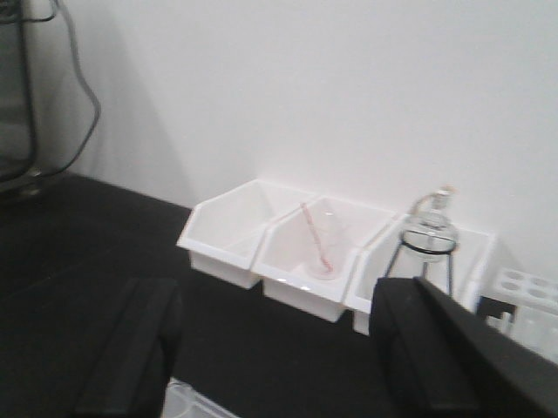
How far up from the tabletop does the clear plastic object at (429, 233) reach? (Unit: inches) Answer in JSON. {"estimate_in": 7.5}
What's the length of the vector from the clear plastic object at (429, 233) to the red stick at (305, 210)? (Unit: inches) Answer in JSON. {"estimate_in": 8.9}
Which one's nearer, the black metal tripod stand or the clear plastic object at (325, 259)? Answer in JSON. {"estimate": "black metal tripod stand"}
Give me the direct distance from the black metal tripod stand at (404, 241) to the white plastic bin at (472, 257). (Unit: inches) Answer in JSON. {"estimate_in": 5.1}
